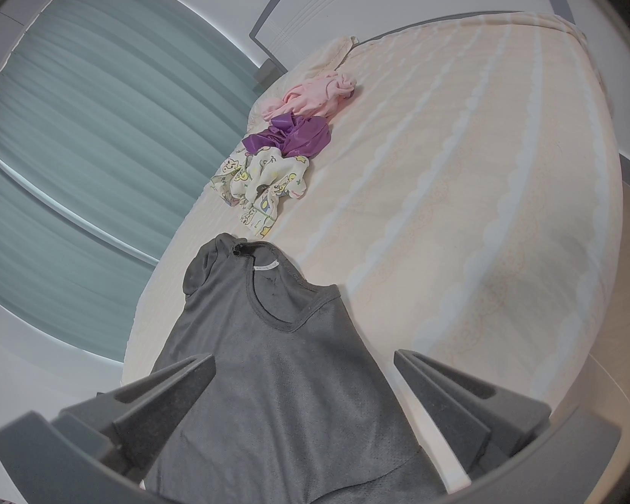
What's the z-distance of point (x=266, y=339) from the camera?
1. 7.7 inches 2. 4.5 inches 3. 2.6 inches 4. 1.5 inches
1

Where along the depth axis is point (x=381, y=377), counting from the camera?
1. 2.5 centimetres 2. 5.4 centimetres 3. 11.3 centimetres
3

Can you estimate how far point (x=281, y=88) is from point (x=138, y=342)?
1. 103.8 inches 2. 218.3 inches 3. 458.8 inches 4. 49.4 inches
4

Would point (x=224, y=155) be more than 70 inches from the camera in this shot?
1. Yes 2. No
2

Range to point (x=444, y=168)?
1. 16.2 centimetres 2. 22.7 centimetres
1

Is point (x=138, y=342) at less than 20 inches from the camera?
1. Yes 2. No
2

